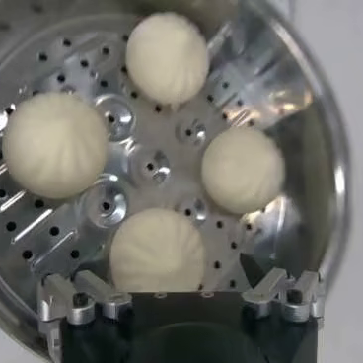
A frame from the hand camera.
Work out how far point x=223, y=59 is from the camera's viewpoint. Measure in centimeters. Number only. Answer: 32.2
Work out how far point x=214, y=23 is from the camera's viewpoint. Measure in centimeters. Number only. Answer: 29.9
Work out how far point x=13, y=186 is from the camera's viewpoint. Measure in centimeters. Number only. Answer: 23.3
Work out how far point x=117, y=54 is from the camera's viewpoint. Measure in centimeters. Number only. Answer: 29.1
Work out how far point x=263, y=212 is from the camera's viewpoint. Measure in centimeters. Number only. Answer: 31.0
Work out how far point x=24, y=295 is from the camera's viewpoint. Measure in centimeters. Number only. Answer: 22.2
